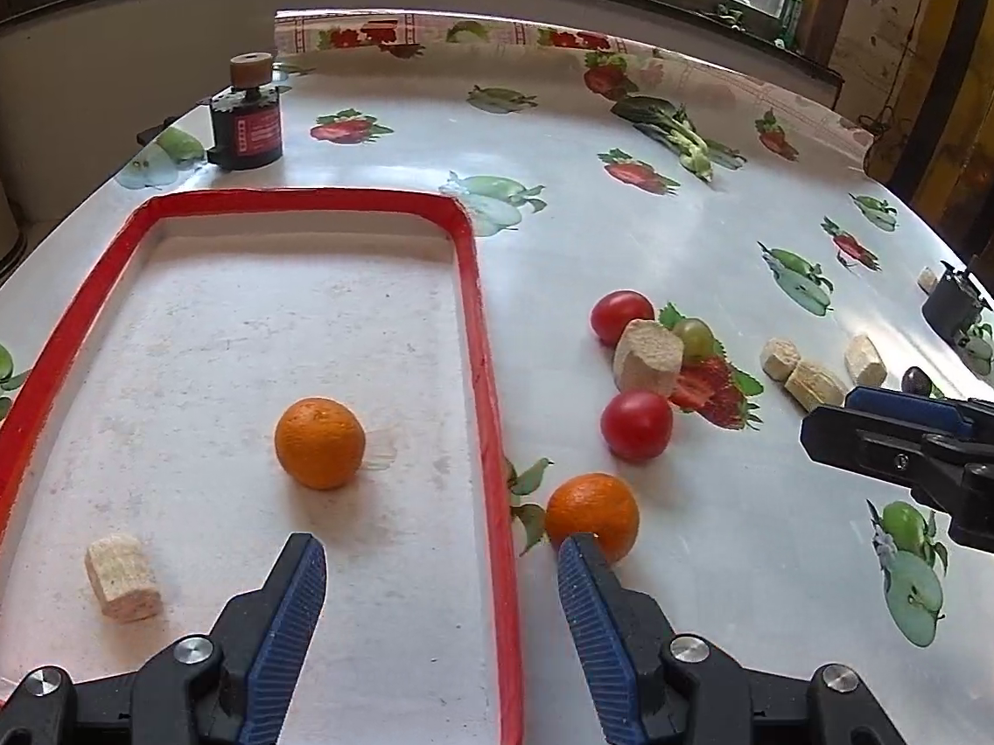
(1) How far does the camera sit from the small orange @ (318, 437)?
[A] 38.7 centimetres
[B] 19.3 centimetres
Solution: B
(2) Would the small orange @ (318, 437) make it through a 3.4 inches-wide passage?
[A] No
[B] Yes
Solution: B
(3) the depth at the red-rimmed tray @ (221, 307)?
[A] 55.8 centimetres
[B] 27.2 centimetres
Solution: B
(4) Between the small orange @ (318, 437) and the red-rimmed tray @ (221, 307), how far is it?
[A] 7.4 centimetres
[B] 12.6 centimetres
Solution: B
